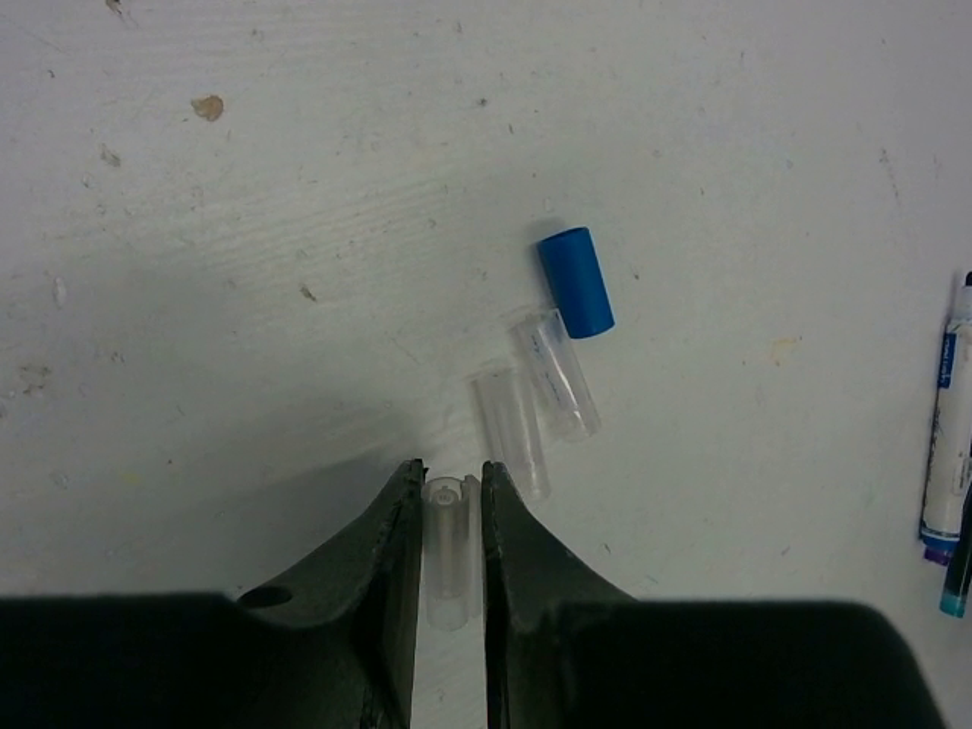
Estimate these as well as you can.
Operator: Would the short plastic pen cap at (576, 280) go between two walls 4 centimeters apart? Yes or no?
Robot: Yes.
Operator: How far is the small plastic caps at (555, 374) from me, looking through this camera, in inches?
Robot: Seen from the camera, the small plastic caps at (555, 374) lies at a depth of 7.3 inches.
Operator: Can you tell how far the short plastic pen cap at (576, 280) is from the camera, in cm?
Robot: The camera sees the short plastic pen cap at (576, 280) at a depth of 17.3 centimeters.
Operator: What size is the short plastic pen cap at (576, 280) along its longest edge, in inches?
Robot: The true length of the short plastic pen cap at (576, 280), not its pixel size, is 1.2 inches.
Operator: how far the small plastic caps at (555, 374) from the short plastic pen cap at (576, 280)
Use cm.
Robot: A string stretched from the small plastic caps at (555, 374) to the short plastic pen cap at (576, 280) would measure 3.0 centimeters.
